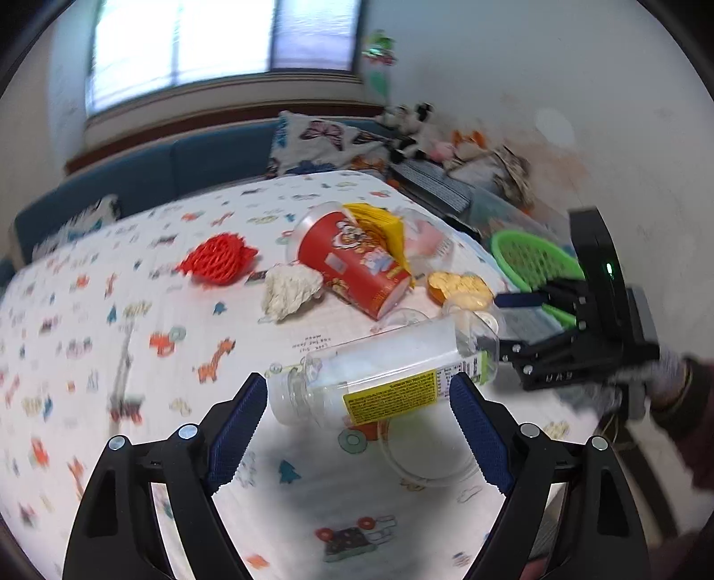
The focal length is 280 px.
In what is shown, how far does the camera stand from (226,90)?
49.34 inches

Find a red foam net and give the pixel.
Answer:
(216, 256)

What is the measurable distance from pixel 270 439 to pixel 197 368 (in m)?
0.097

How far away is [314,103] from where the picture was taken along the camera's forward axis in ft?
4.247

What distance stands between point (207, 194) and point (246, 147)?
746mm

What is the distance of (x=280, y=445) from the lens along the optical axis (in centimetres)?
18.2

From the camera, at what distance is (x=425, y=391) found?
170 mm

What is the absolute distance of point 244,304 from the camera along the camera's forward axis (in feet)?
0.921

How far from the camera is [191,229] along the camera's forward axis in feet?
1.261

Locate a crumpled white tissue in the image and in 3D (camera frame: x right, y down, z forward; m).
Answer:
(290,289), at (-0.060, -0.013, 0.247)

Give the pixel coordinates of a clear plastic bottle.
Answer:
(388, 380)

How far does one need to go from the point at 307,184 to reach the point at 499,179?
86.4cm

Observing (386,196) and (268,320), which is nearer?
(268,320)

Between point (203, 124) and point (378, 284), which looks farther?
point (203, 124)

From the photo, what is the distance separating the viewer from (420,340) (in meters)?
0.182

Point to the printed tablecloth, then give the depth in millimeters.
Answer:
(133, 357), 211 millimeters

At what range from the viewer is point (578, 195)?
747mm

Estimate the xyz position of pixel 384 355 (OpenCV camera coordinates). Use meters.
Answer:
(0.019, 0.034, 0.179)

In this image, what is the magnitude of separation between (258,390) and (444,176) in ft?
4.163

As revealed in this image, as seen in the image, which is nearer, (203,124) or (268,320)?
(268,320)

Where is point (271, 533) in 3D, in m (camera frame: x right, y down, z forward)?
(-0.058, 0.157, 0.132)
